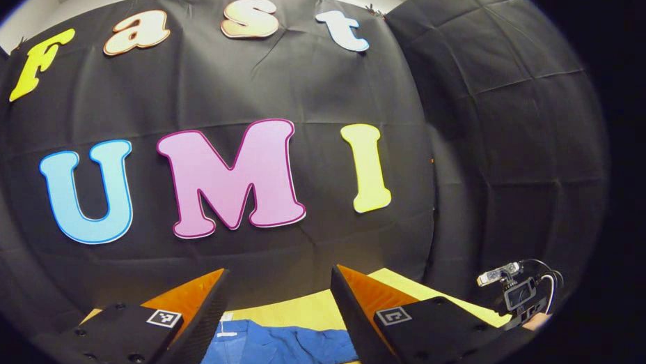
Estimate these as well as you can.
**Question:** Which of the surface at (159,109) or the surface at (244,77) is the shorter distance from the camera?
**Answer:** The surface at (159,109), I think.

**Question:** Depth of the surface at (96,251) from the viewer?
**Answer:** Approximately 0.366 m.

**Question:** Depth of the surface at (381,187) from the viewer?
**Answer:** Depth: 0.795 m.

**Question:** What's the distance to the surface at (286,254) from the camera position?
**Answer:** It's roughly 0.642 m from the lens.

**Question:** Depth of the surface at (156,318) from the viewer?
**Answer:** The depth is 0.054 m.

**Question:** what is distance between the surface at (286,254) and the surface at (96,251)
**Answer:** Around 0.608 m, point to point.

